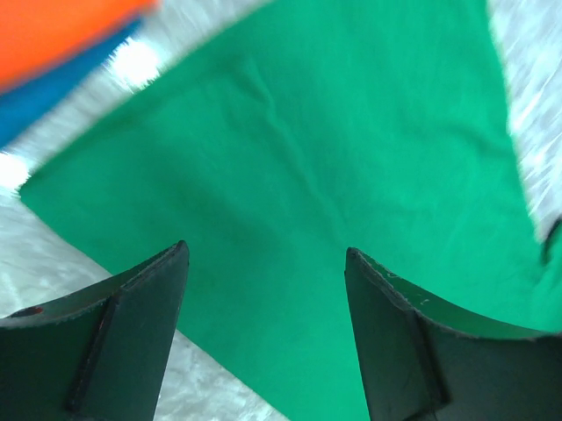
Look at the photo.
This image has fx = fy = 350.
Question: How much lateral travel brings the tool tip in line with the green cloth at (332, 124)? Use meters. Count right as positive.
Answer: +0.041

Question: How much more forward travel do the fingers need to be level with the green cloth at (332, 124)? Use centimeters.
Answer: 11.8

